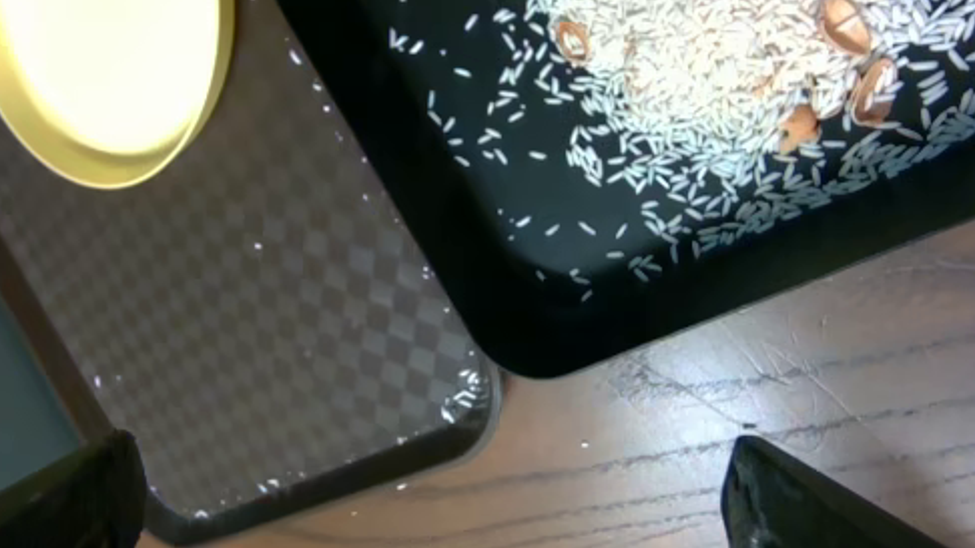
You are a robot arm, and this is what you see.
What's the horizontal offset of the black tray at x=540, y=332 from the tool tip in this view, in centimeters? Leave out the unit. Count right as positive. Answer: 4.3
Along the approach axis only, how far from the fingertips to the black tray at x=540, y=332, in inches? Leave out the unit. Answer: 5.6
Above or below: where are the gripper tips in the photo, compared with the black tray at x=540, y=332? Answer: below
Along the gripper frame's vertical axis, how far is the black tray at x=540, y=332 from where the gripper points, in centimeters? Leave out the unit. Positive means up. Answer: -6.1
